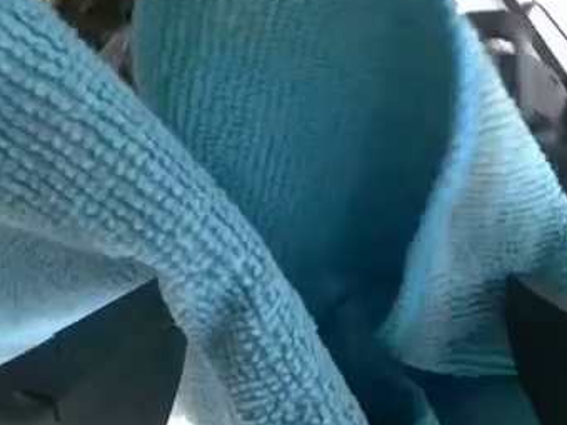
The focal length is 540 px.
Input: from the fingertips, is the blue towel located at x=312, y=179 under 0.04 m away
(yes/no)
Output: yes
